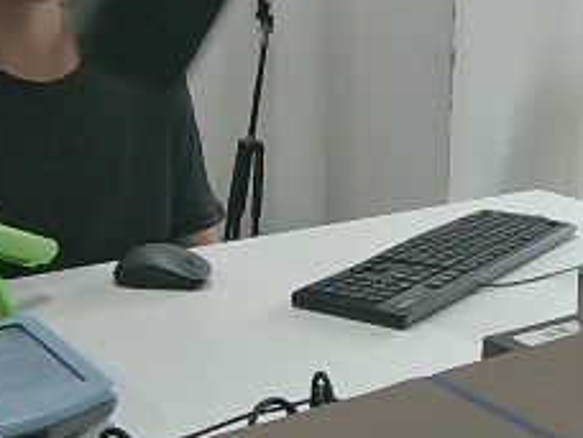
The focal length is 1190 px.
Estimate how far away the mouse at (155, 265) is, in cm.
128.1
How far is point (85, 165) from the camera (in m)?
1.427
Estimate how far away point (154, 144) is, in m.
1.497
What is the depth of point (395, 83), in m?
2.570
